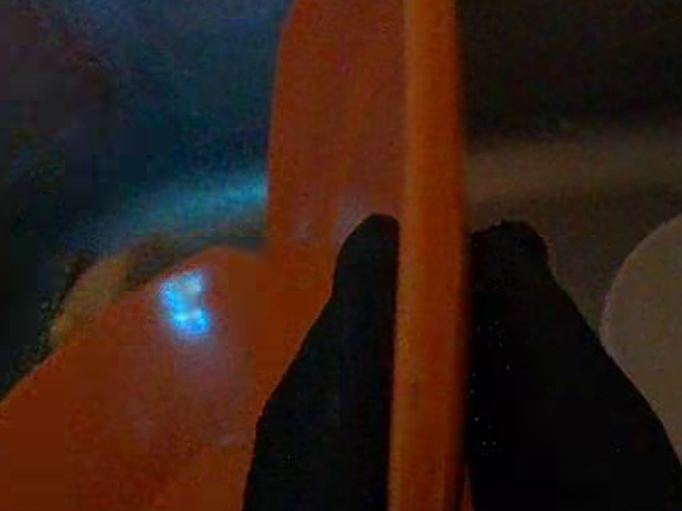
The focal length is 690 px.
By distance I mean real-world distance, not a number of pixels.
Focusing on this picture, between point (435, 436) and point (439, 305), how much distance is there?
13 millimetres

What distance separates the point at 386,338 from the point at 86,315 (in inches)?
12.28

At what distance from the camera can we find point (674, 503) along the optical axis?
5.8 cm

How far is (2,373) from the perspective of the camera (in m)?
0.33

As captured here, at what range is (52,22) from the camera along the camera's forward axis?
1.014ft

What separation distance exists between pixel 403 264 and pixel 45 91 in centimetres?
30.0

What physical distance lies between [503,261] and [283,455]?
3.2 centimetres

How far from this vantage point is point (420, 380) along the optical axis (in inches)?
2.53

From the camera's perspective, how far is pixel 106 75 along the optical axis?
33.0 cm

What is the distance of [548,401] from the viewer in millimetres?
63

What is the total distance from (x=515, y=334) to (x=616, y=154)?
12.40 inches

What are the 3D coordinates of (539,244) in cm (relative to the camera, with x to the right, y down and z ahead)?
(2.4, -0.2, 8.2)

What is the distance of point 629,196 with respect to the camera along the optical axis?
1.126 feet

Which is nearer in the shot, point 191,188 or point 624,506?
point 624,506

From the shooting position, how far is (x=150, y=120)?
13.80 inches

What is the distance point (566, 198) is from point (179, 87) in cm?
20.7

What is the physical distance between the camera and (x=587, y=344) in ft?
0.23

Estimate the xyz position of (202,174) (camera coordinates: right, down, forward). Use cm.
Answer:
(-7.6, -4.5, 37.5)

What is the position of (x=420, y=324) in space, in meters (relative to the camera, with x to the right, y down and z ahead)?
(0.008, 0.006, 0.066)

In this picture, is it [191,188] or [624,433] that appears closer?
[624,433]
